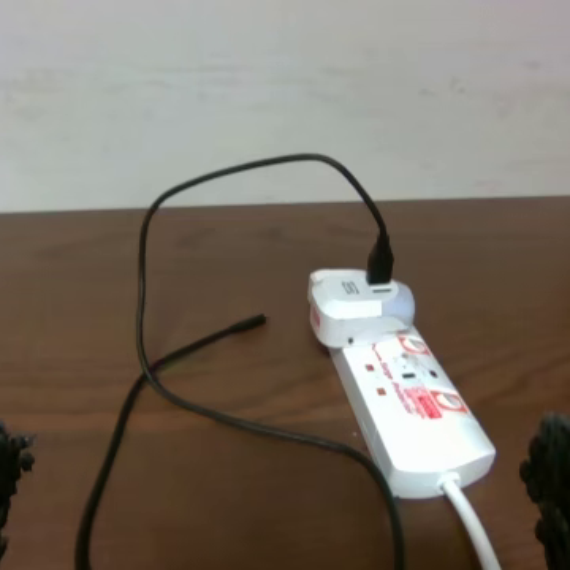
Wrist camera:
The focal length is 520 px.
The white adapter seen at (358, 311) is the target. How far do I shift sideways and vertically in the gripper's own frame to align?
0.064 metres right, then 0.089 metres down
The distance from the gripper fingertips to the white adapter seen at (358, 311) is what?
0.259 metres
